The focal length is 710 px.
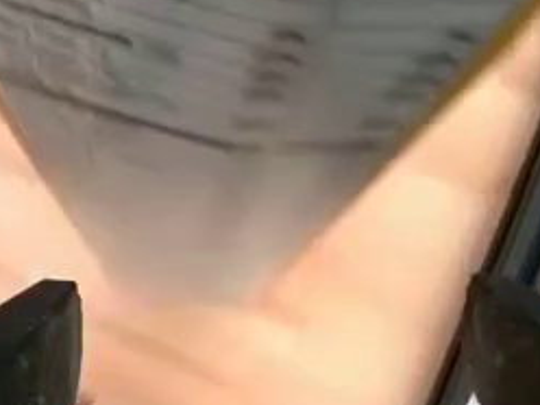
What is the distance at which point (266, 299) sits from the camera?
29.2cm

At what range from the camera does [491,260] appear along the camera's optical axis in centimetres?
29.9

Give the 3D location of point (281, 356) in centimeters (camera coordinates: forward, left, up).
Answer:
(29.0, -0.4, -6.2)

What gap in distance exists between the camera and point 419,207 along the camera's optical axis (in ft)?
0.991

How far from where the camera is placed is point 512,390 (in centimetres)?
9.6

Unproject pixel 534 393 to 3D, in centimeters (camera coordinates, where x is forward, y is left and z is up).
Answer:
(9.2, -3.3, -2.4)

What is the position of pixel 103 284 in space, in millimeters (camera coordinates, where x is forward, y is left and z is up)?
(285, 69, -33)

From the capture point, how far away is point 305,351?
291 millimetres

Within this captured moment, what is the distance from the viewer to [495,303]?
0.101 meters

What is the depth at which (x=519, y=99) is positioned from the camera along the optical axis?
1.012ft

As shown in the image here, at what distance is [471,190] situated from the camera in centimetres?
30.5

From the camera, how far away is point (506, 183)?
0.306 metres
